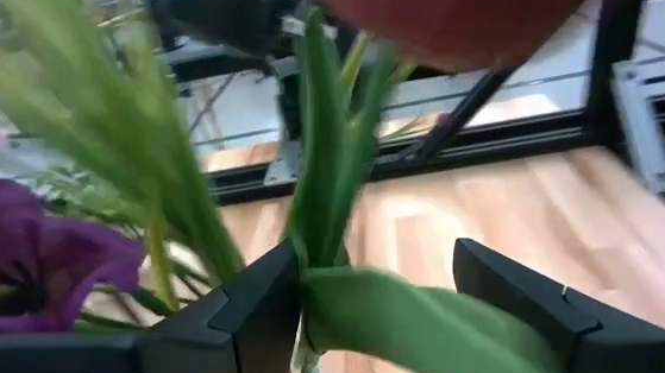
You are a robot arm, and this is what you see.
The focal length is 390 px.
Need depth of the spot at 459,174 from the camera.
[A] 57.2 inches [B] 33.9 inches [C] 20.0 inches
C
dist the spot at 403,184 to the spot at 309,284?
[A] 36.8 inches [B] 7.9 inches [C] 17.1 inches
C
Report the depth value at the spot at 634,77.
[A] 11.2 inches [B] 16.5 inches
B
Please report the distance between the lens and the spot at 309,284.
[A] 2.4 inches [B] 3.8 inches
B
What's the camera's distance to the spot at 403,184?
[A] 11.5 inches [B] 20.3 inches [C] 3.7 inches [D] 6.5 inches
B
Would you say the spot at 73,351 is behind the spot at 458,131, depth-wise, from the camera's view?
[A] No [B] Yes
A
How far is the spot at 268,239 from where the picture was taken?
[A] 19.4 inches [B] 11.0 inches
A
